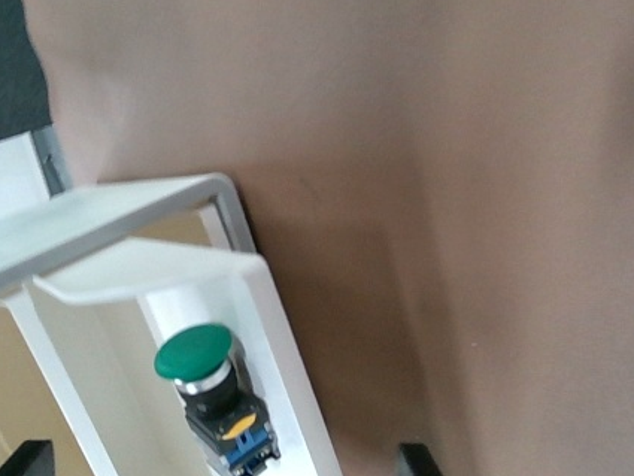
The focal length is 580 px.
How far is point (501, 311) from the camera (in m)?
0.24
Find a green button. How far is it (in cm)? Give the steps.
Position in the image: (194, 352)
Edge pixels: (157, 372), (232, 335)
Size in pixels = √((232 - 157)² + (372 - 335)²) = 84 px
Physical size ≈ 3.9 cm
Distance from the camera = focal length × physical size / size in pixels = 580 × 3.9 / 84 = 26.9 cm
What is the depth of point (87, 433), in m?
0.35
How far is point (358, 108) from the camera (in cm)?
26.4
